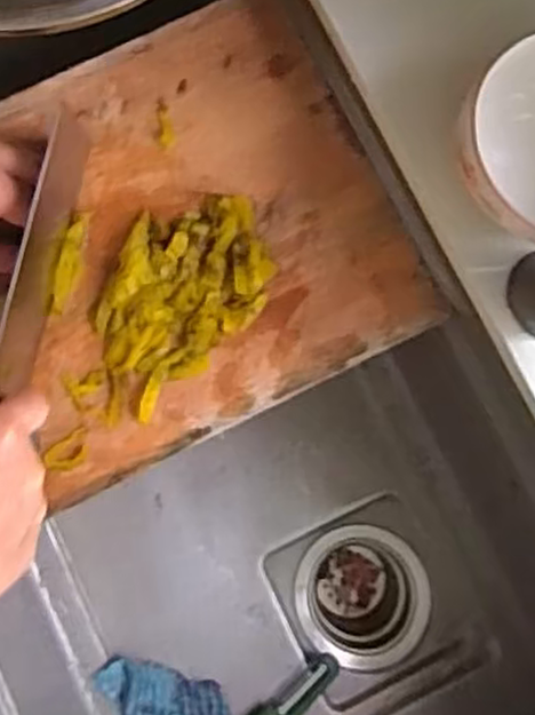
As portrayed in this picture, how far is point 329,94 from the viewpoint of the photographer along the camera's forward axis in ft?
1.701

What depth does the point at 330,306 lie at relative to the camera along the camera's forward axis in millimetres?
522

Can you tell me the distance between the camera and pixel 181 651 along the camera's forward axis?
67.8 centimetres

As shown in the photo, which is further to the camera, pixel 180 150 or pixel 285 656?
pixel 285 656

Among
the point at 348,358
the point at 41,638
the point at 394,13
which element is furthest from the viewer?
the point at 41,638

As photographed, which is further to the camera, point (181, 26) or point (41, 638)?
point (41, 638)

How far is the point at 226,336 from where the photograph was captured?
20.11 inches

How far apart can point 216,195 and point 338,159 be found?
3.24 inches

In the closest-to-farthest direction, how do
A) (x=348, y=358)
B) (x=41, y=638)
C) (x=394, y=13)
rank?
(x=394, y=13) → (x=348, y=358) → (x=41, y=638)

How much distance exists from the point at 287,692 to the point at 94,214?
40.1 cm

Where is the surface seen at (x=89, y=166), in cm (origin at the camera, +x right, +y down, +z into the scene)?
(-11.3, -12.1, 49.6)

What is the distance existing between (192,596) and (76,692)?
11.1cm

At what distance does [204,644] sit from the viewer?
2.234 feet

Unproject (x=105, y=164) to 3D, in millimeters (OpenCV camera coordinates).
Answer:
(-103, -123, 498)

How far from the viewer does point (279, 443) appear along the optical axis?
0.690m

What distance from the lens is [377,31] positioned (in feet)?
1.547

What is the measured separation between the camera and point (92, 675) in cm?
66.1

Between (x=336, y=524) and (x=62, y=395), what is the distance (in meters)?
0.288

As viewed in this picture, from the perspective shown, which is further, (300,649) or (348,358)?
(300,649)

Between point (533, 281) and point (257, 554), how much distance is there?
1.072ft

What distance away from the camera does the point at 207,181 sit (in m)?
0.510

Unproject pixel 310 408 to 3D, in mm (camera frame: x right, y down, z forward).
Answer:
(32, 37, 690)

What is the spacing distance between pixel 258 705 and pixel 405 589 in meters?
0.147
